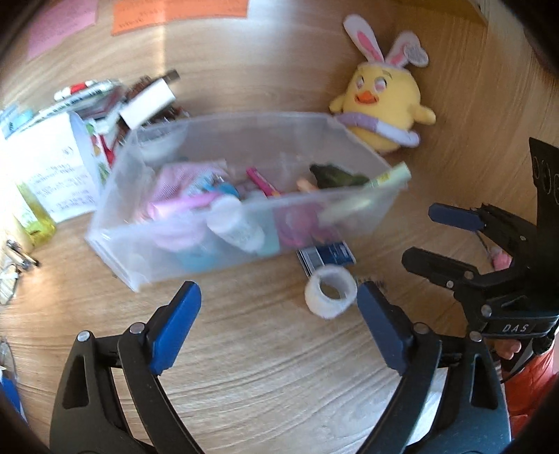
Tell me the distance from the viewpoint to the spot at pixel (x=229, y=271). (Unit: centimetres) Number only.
17.8

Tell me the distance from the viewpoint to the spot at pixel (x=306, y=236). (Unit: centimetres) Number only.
17.9

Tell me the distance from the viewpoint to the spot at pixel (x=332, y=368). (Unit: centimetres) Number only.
13.2

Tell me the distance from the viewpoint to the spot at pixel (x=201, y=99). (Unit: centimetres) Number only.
26.5

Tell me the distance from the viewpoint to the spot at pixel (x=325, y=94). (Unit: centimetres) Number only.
34.2

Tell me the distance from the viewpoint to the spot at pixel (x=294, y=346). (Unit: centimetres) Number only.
14.2

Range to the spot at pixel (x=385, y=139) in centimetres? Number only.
29.6

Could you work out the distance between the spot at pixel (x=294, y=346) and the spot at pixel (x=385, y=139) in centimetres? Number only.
31.7

